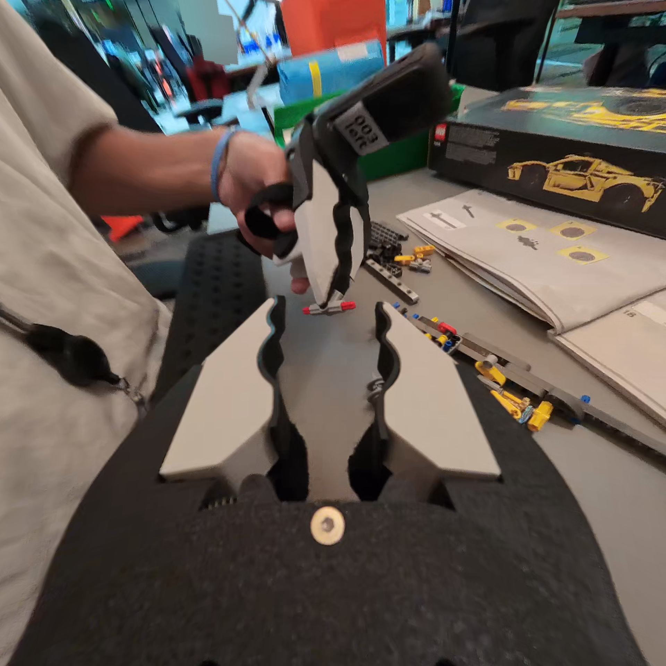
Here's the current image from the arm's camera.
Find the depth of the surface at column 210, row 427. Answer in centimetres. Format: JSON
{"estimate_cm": 7.2}
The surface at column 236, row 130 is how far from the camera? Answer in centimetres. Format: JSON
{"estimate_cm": 25.3}
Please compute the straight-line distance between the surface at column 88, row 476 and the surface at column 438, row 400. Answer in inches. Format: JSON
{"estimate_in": 8.1}
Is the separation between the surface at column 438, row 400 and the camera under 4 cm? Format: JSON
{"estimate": false}
